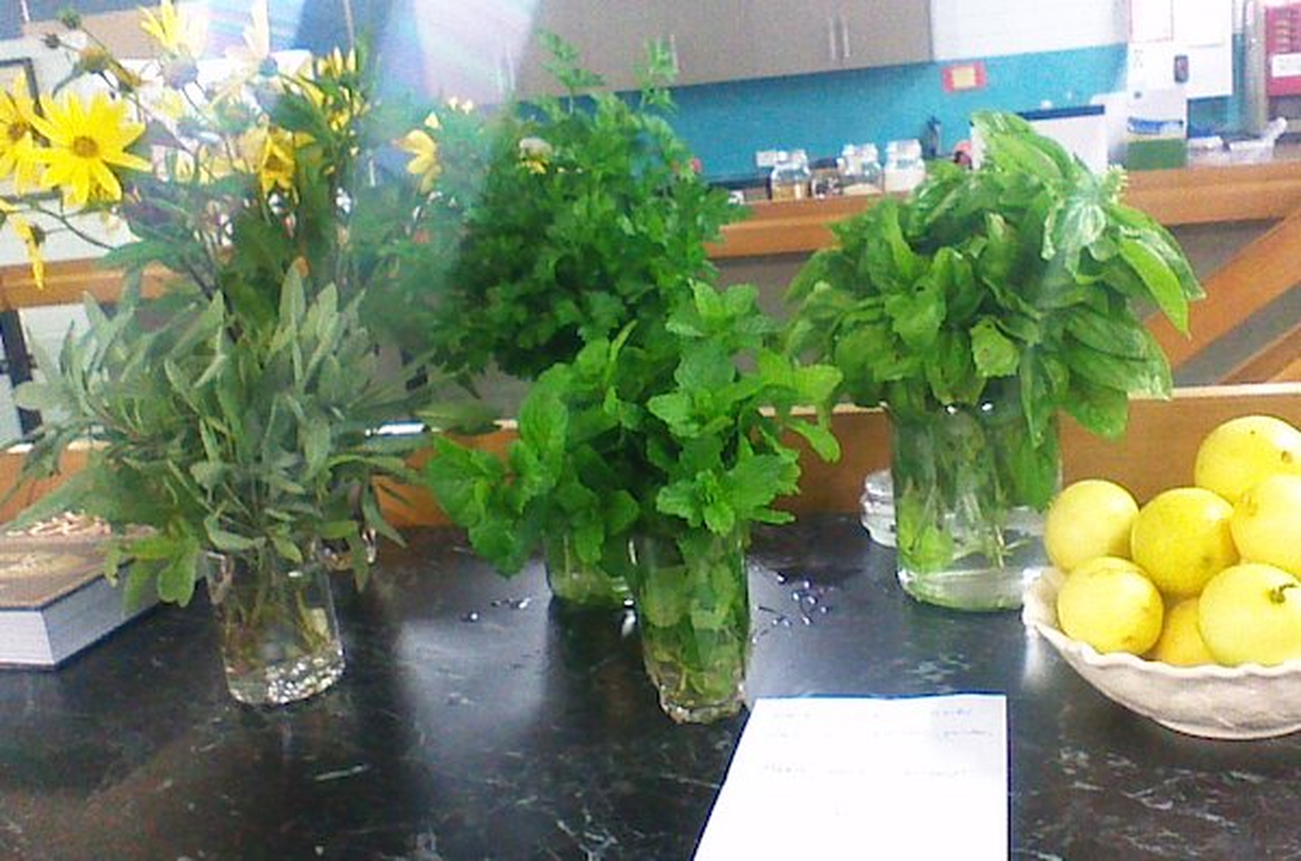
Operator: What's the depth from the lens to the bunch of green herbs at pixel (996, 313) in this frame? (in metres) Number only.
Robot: 1.27
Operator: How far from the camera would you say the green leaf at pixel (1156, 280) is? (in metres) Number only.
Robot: 1.22
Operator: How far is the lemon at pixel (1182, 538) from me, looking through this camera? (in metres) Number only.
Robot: 1.19
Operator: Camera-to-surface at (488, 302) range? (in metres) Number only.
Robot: 1.42
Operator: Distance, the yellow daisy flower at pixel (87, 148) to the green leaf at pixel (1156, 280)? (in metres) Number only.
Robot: 0.69
